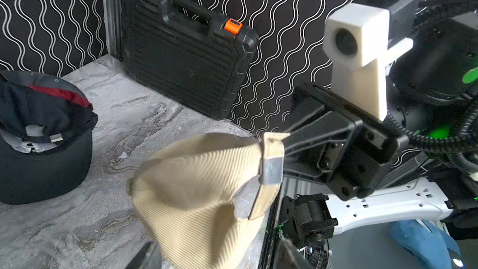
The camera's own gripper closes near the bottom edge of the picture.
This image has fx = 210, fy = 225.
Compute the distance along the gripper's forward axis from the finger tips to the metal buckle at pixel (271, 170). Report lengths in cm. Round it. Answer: 7
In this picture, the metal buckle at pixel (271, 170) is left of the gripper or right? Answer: right
